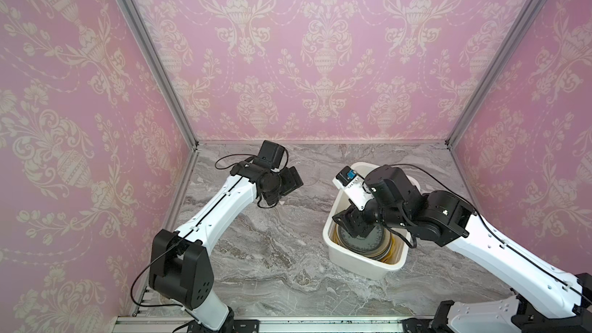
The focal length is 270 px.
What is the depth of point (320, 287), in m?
0.840
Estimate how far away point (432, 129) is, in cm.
122.4
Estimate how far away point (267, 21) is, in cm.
86.4
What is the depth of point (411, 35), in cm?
89.8
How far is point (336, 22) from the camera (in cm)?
86.8
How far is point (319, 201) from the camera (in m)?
1.040
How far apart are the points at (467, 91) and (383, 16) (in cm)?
48.4
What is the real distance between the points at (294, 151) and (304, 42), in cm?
46.2
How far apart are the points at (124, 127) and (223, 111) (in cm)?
40.0
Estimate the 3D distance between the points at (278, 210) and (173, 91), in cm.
62.2
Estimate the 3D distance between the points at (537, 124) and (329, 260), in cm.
76.8
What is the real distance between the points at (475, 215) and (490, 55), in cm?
78.7
